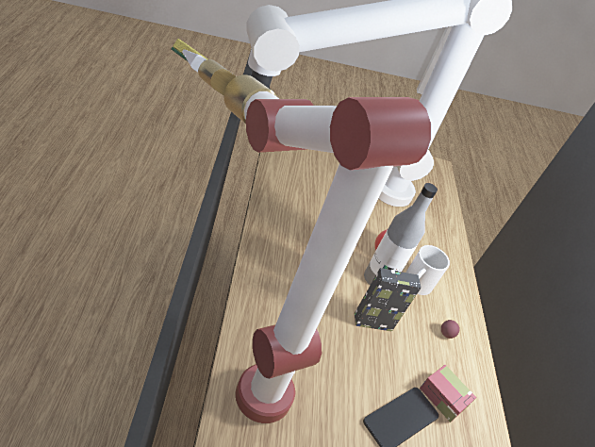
### The point at (366, 250) — depth? Round it. Don't use digits.
one hundred forty-two centimetres

### Judge whether the box located at (447, 392) lies more than 60 centimetres away from the camera. (Y/N)
Y

### Has the mug located at (427, 272) got more than 300 centimetres of space between it and the camera? (Y/N)
N

### I'd like the distance from the camera to the phone located at (400, 419). Round it. Don't use digits.
one hundred nine centimetres

### The point at (452, 330) or the point at (53, 193), which one's closer?
the point at (452, 330)

### Tell me how far into the scene the point at (147, 144) sits, measured from the camera. Round it. Don't use digits.
two hundred forty-six centimetres

### What is the distance between the camera and the point at (74, 150)? Round it. Don't use digits.
two hundred thirty-two centimetres

